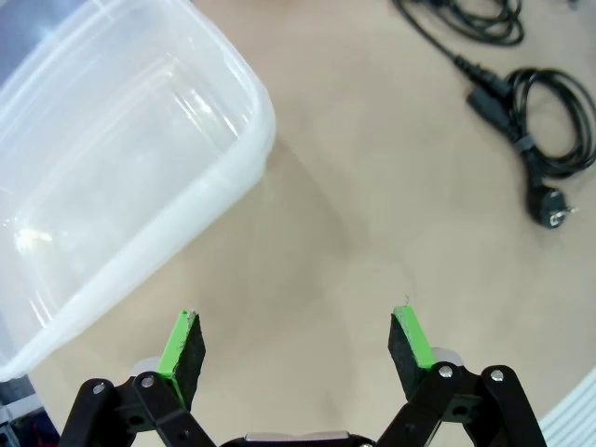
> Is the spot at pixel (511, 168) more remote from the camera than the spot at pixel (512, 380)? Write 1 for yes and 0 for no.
1
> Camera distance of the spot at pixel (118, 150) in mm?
295 mm
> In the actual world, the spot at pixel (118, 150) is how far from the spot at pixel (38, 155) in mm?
98 mm
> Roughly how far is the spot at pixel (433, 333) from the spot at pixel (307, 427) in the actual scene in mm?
141 mm
